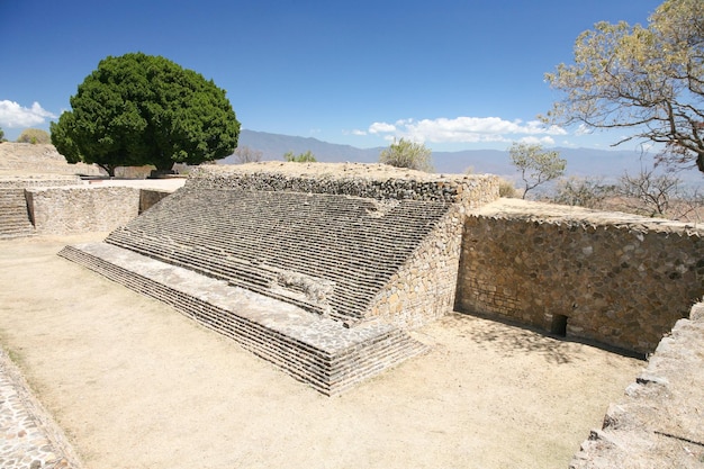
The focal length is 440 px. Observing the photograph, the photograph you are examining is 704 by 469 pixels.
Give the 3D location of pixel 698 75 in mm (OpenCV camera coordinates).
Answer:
(7882, -3602, 9969)

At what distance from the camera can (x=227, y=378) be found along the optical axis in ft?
23.9

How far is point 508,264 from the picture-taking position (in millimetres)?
10336

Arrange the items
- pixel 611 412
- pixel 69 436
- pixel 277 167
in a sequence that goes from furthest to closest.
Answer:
pixel 277 167, pixel 69 436, pixel 611 412

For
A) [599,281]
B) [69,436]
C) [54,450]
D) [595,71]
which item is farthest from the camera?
[595,71]

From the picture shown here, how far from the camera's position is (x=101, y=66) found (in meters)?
26.0

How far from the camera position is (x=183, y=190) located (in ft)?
59.1

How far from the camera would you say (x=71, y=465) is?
174 inches

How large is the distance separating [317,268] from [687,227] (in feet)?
24.2

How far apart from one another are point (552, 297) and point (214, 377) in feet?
23.7

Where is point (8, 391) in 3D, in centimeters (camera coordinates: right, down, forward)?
(-434, 199, 555)

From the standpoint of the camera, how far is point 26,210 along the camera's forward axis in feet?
59.2

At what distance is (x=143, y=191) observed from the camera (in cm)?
2083

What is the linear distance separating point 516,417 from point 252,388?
4083 millimetres

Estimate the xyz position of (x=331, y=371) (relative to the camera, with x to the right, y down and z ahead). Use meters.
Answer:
(-0.33, 2.21, 7.05)

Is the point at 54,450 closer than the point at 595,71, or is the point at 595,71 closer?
the point at 54,450

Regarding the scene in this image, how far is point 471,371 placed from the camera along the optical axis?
7.96 meters

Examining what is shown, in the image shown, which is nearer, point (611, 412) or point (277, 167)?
point (611, 412)

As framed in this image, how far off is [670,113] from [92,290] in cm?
1522

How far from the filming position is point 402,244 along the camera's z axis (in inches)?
386

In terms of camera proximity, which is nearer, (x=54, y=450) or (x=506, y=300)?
(x=54, y=450)

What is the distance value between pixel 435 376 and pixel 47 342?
24.3ft

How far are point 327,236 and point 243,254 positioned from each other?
243 centimetres
